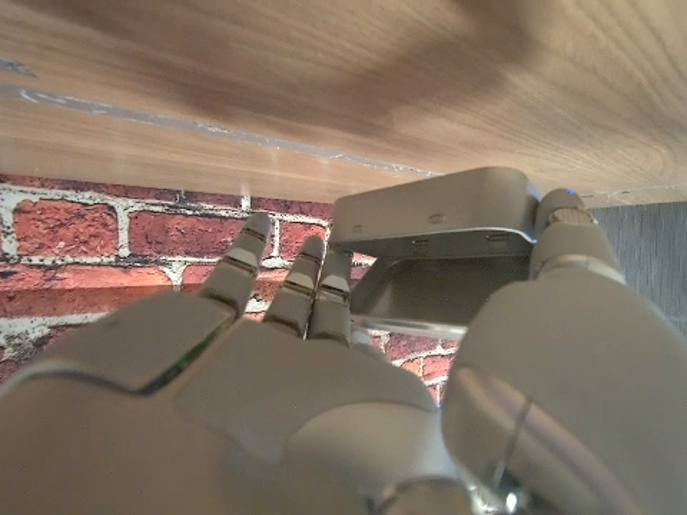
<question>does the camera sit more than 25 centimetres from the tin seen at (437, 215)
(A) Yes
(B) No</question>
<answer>(B) No</answer>
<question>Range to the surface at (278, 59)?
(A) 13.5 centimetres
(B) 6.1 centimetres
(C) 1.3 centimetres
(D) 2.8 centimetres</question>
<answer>(A) 13.5 centimetres</answer>
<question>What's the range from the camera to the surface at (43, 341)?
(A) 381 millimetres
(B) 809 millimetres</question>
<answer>(A) 381 millimetres</answer>
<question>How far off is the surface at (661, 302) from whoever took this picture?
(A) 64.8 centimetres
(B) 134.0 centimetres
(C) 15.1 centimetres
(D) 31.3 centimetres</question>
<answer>(B) 134.0 centimetres</answer>
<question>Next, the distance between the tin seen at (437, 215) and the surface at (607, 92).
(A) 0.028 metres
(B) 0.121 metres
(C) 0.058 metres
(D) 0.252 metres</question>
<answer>(B) 0.121 metres</answer>
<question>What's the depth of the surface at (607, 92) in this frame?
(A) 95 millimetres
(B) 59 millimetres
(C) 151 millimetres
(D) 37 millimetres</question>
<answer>(C) 151 millimetres</answer>
